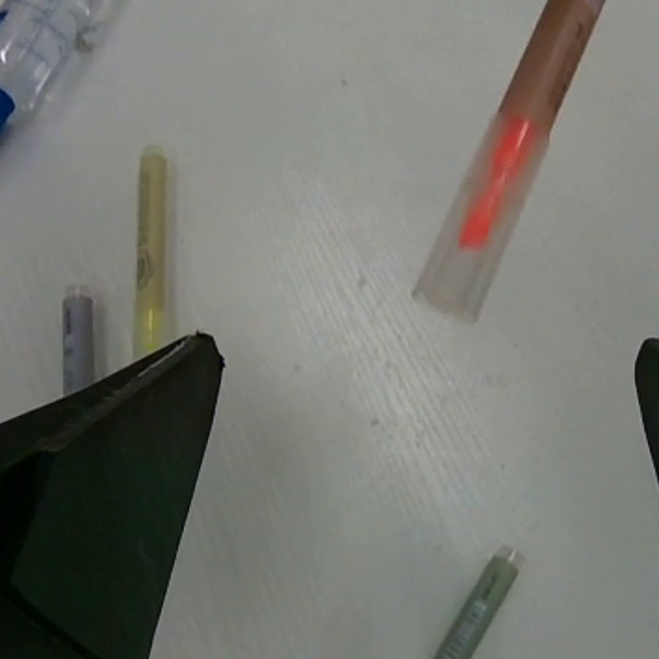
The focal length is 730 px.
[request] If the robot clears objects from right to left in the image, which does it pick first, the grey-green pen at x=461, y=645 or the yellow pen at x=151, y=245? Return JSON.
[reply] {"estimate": "the grey-green pen"}
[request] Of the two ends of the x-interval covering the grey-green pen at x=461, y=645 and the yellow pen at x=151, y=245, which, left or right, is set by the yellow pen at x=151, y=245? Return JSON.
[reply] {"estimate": "left"}
